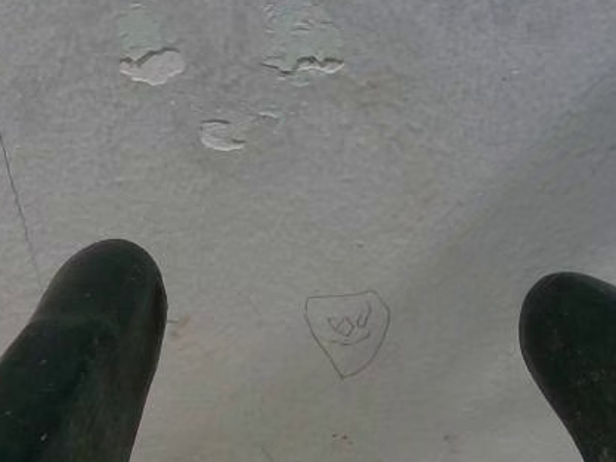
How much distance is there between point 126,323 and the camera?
7.9 centimetres

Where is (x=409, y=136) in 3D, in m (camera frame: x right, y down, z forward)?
(0.027, -0.025, 0.159)

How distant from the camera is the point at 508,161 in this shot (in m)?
0.164

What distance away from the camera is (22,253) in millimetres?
174

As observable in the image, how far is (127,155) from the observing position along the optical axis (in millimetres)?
159

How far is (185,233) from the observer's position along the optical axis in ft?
0.568

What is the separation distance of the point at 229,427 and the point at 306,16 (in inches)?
5.86

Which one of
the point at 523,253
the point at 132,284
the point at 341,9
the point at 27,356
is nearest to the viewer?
the point at 27,356

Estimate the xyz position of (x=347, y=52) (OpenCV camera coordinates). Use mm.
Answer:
(10, -43, 147)

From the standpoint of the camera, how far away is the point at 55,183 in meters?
0.162

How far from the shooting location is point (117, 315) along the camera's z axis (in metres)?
0.079

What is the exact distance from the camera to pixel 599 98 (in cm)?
15.5

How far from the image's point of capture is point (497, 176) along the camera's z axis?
166 mm

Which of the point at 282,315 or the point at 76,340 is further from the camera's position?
the point at 282,315

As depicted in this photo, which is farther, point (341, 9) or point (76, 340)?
point (341, 9)

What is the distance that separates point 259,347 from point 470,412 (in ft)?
0.280

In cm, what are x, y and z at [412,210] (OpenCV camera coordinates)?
(3.0, -0.6, 17.2)

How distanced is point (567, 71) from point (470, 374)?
10.8 centimetres

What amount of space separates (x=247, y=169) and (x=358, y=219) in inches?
1.38

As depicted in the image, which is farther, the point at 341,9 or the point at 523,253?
the point at 523,253

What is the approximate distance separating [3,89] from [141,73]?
34mm

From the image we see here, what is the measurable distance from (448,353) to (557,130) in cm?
8.4

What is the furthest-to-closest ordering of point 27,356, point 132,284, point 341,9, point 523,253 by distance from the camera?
point 523,253 > point 341,9 > point 132,284 > point 27,356
